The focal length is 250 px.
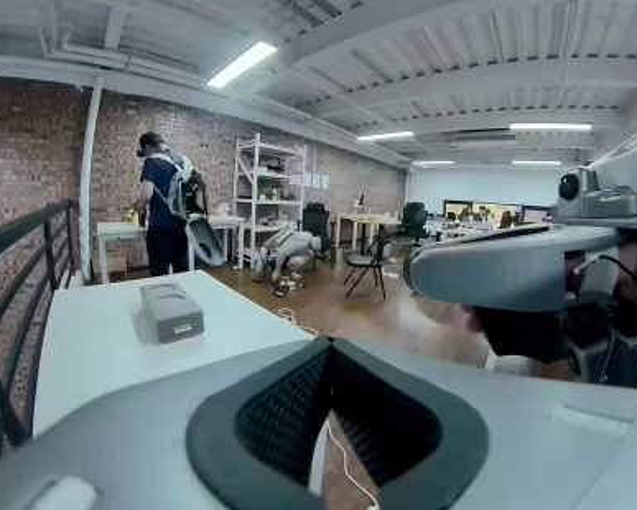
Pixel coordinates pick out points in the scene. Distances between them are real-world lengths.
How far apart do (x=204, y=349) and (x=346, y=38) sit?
2.562 meters

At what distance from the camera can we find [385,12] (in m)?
1.449

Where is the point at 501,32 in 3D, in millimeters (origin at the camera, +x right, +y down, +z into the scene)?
(1853, -2202, 1535)

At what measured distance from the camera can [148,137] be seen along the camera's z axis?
1.676 metres

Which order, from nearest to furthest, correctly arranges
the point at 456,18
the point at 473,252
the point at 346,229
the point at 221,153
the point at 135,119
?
1. the point at 473,252
2. the point at 456,18
3. the point at 135,119
4. the point at 221,153
5. the point at 346,229

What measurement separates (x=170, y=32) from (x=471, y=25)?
10.960 ft

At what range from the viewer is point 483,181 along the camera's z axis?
5.035 metres

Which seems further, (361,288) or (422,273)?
(361,288)

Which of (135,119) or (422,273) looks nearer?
(422,273)

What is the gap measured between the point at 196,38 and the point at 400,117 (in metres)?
4.040

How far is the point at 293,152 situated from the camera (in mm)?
3737

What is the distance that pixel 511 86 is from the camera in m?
2.170

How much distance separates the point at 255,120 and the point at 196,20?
198.3 cm

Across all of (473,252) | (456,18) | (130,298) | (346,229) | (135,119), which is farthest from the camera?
(346,229)

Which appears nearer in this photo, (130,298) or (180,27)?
(130,298)

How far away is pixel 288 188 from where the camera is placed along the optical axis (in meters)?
4.299

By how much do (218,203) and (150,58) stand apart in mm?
2348

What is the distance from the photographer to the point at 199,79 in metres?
2.545

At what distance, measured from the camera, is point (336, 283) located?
10.783 feet

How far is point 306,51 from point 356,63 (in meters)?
0.943

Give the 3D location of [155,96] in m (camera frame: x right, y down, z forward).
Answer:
(-2.263, -2.086, 2.641)

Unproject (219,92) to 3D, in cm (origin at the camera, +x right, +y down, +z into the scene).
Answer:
(-149.0, -234.2, 306.8)

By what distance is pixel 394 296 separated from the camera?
2.948 m
